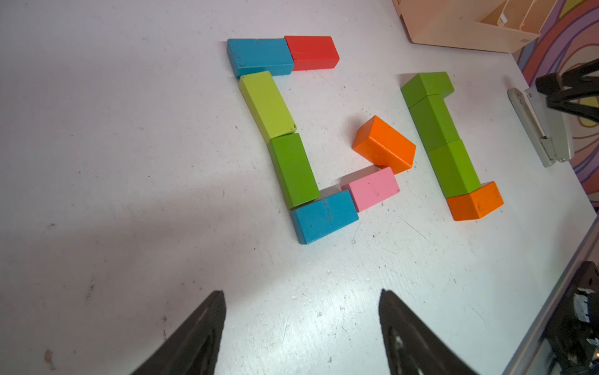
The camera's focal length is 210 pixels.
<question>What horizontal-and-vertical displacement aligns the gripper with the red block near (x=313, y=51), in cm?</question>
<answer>Right 1.4 centimetres, up 10.6 centimetres.</answer>
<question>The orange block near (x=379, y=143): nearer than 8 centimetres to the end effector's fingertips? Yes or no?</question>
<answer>No.</answer>
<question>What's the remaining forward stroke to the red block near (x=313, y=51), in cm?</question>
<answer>20.1 centimetres.</answer>
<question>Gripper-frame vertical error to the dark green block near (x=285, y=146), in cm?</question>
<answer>Up 3.1 centimetres.</answer>
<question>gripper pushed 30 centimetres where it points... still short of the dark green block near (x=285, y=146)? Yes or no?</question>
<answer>No.</answer>
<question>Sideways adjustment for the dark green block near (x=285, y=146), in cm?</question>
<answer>Left 1.3 centimetres.</answer>
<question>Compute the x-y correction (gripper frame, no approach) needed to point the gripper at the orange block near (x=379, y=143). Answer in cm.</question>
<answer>Right 8.0 centimetres, up 2.6 centimetres.</answer>
